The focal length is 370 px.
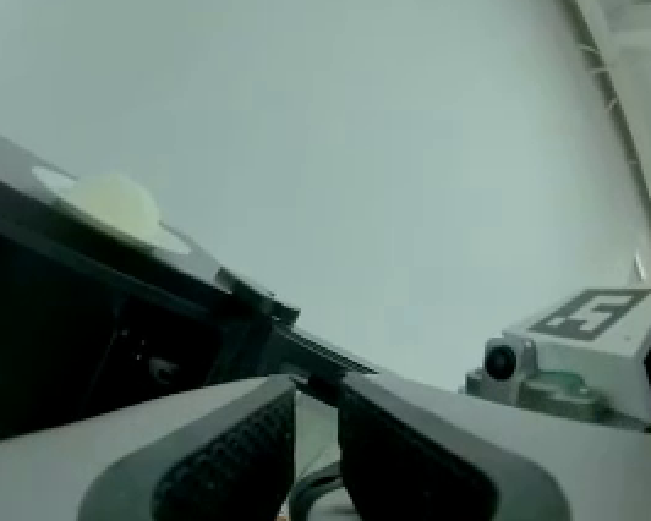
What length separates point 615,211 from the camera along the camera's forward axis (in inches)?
85.64

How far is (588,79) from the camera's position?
160.4 cm

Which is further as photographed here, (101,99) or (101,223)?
(101,99)

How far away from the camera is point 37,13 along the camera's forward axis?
475 mm

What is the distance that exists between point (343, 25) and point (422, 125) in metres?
0.381

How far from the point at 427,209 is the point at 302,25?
2.145 feet

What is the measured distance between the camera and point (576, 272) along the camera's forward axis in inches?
76.56

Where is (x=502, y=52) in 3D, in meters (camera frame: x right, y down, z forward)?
(0.678, -0.754, 1.167)

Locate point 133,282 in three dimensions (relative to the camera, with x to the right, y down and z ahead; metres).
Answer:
(-0.147, 0.021, 0.268)

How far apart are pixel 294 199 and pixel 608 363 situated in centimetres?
78.6

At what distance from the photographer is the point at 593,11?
131.9cm

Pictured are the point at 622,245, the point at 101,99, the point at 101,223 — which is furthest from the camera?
the point at 622,245

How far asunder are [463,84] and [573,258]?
135.1 cm

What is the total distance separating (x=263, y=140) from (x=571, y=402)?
0.768m

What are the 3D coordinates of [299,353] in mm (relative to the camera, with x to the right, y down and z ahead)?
(-20, 74, 293)

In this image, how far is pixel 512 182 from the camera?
1359 millimetres

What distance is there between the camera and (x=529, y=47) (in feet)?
4.123

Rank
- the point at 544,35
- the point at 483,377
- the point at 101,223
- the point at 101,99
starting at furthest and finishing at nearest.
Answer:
the point at 544,35
the point at 101,99
the point at 101,223
the point at 483,377

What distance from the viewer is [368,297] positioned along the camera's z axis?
42.54 inches

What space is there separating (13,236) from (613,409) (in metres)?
0.352

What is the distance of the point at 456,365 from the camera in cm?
143.3

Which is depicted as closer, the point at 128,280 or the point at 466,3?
the point at 128,280

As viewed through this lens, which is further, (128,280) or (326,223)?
(326,223)
